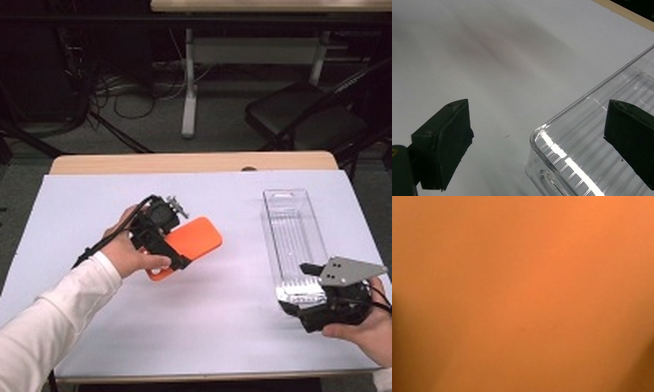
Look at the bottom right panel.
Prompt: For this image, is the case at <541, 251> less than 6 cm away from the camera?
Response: No

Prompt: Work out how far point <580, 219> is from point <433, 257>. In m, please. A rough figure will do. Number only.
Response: 0.03

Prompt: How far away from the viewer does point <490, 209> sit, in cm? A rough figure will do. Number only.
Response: 8

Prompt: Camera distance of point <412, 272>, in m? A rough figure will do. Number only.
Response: 0.08

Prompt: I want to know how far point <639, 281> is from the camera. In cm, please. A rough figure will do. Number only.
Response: 8

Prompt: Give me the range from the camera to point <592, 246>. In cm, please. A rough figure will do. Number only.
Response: 8

